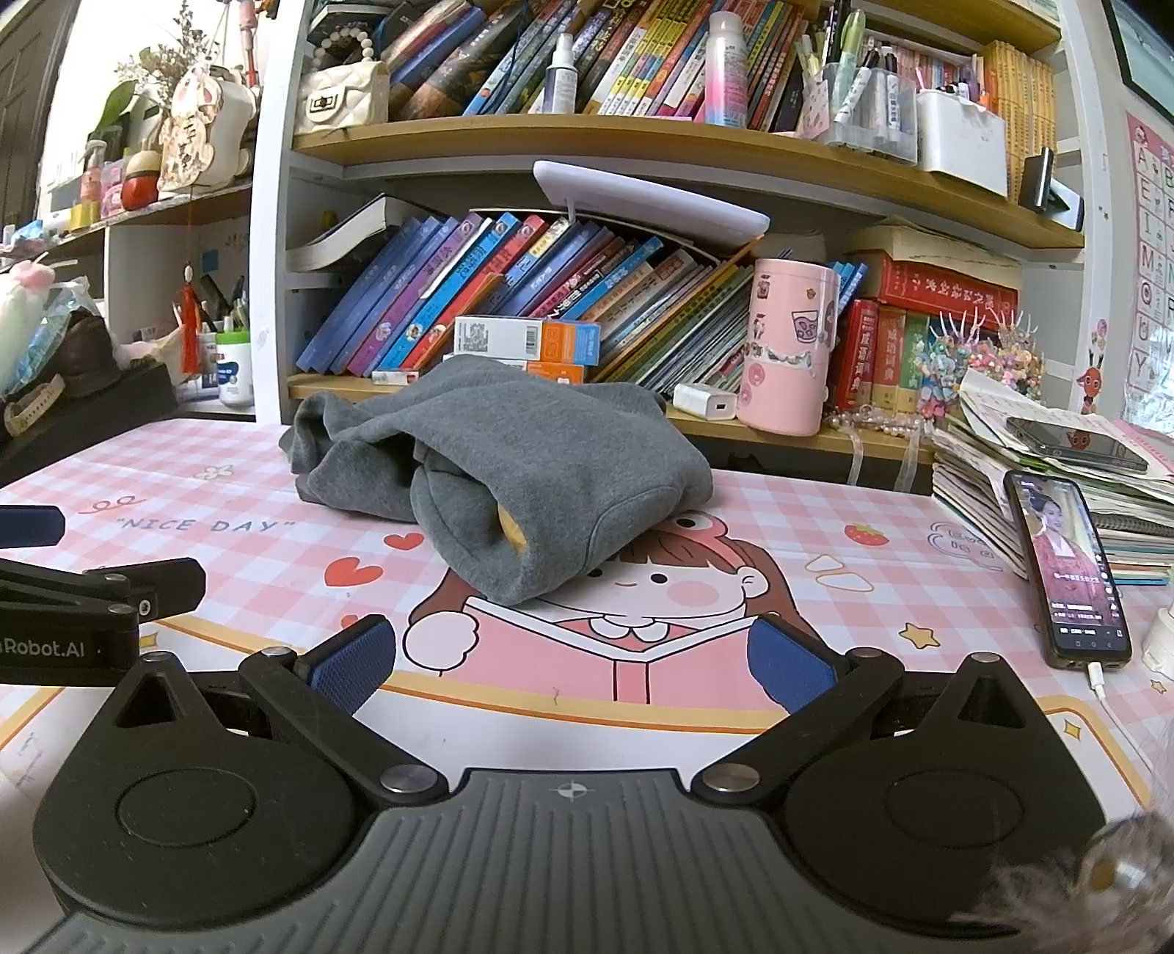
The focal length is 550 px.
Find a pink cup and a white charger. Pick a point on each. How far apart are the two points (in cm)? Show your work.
Pink cup: pixel (792, 296), depth: about 43.9 cm
White charger: pixel (706, 402), depth: about 50.1 cm
Offset in the image plane: about 11.4 cm
Depth offset = 50.1 - 43.9 = 6.2 cm
Distance = sqrt(offset in the image plane^2 + depth offset^2) = sqrt(11.4^2 + 6.2^2) = 13.0 cm
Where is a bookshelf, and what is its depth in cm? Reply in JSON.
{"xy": [417, 147], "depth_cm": 50.4}
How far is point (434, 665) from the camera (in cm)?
22.2
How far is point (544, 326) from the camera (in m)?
0.513
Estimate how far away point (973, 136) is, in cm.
34.7
